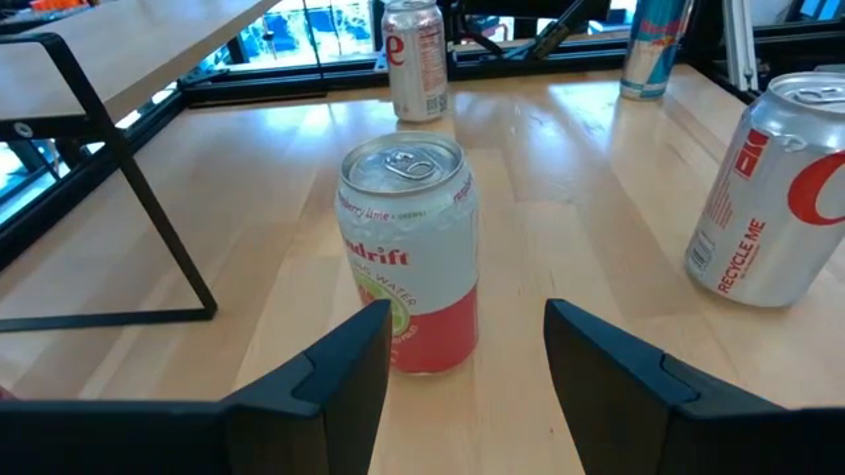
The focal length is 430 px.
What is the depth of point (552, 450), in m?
0.204
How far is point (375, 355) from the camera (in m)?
0.084
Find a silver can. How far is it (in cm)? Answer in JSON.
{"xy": [412, 20], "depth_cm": 43.1}
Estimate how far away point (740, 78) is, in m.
0.497
